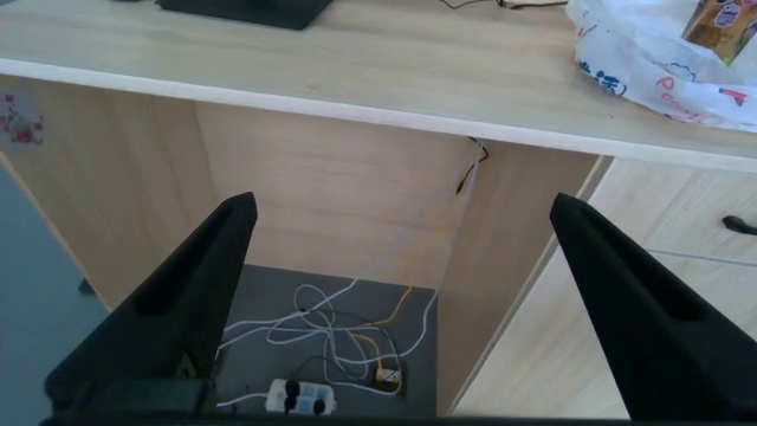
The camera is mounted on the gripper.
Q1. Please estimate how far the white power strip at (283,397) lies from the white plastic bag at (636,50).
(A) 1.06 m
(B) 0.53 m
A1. (A) 1.06 m

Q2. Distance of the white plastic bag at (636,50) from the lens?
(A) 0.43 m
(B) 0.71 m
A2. (A) 0.43 m

